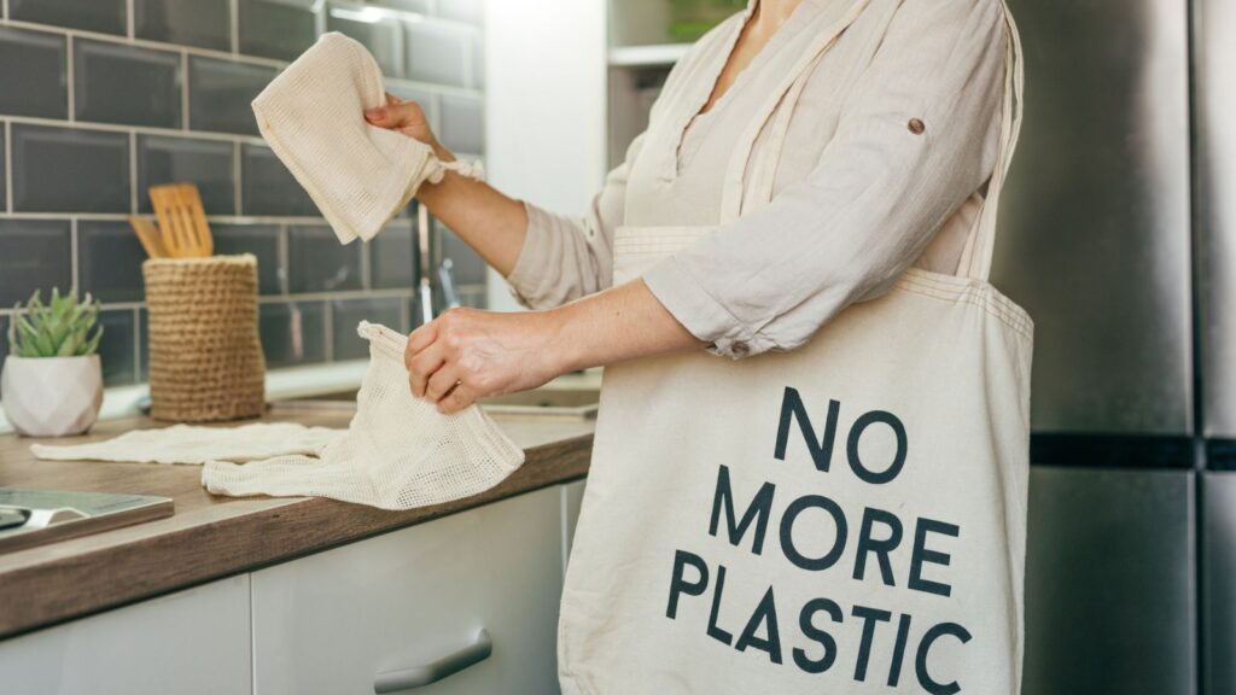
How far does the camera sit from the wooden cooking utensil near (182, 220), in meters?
2.291 meters.

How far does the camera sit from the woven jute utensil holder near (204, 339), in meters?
2.218 meters.

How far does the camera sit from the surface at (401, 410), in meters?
1.790 meters.

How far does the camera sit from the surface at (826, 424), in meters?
1.736 meters.

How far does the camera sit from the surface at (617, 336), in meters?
1.692 meters.

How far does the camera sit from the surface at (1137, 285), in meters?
2.301 meters.

